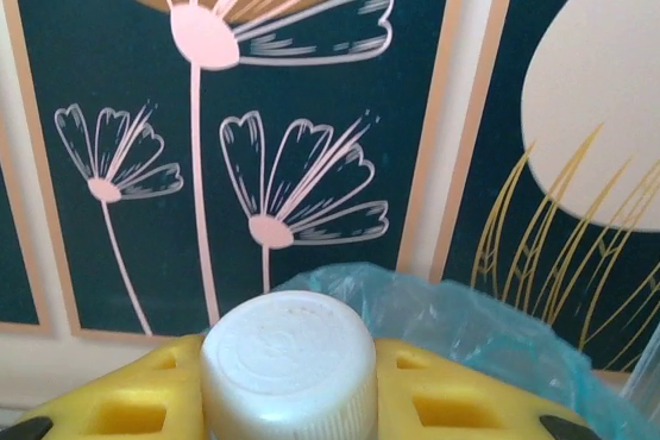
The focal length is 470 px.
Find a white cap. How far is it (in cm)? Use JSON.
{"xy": [289, 359], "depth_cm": 7.7}
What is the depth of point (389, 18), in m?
0.330
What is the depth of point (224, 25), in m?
0.339
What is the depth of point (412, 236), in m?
0.409
